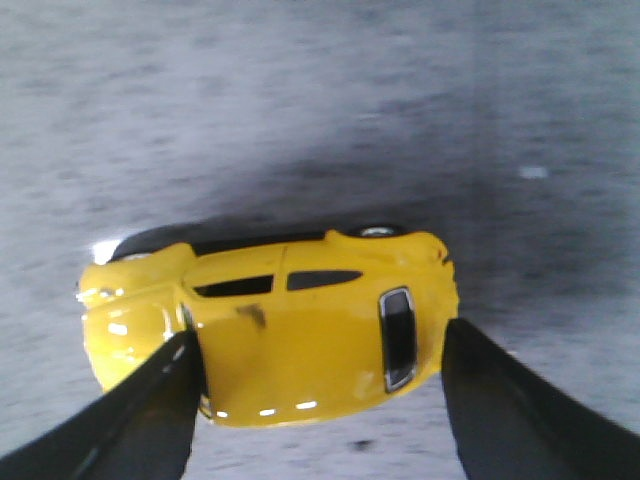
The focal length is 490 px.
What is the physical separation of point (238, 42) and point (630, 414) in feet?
0.546

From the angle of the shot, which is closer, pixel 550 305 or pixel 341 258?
pixel 341 258

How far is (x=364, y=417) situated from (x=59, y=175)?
11.8 centimetres

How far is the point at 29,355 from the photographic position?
0.506 feet

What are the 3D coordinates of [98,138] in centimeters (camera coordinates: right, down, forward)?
(-6.2, -2.5, 14.0)

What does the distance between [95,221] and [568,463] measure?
0.429 ft

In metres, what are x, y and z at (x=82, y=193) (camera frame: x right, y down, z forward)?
(-0.068, -0.010, 0.143)

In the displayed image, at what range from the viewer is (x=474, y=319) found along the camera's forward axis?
15.2cm

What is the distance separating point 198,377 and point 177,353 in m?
0.010

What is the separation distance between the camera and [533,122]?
5.44 inches

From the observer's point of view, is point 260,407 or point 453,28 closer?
point 260,407

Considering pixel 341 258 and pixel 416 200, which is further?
pixel 416 200

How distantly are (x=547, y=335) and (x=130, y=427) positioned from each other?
0.126 m

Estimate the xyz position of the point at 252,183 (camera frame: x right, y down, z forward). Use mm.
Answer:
(-19, -13, 142)

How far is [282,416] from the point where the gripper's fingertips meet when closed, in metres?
0.016

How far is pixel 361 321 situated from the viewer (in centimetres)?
10.9

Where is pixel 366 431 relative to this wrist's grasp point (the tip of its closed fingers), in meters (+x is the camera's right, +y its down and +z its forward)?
(0.013, 0.034, 0.044)

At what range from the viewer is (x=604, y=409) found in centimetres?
15.9

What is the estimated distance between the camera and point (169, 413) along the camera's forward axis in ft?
0.301

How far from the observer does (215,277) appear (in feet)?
0.378

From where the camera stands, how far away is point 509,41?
0.134 meters

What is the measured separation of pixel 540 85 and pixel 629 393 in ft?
0.333

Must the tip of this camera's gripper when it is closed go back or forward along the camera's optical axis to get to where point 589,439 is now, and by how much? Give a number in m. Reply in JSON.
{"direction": "back", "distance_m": 0.049}

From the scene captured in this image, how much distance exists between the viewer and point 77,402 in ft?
0.517

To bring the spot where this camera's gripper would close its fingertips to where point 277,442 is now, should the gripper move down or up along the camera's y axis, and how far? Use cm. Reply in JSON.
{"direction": "down", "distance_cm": 3.8}
